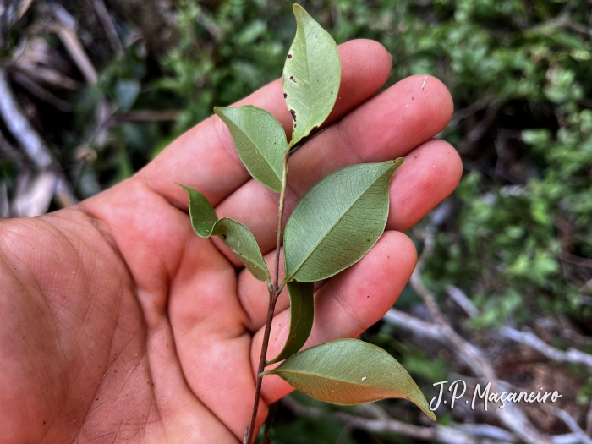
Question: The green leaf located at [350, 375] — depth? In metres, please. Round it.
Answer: 0.17

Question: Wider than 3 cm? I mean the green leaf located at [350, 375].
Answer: no

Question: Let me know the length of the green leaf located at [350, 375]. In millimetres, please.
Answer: 42

